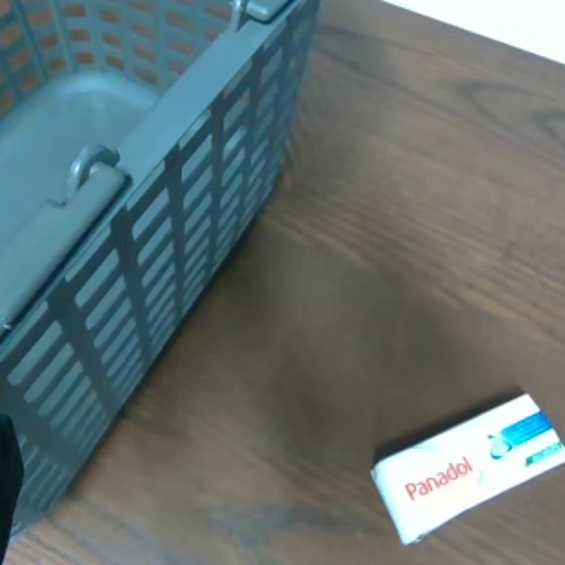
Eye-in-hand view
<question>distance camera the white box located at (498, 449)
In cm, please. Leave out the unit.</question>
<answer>39.7</answer>
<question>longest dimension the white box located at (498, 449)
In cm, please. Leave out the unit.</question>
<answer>12.7</answer>
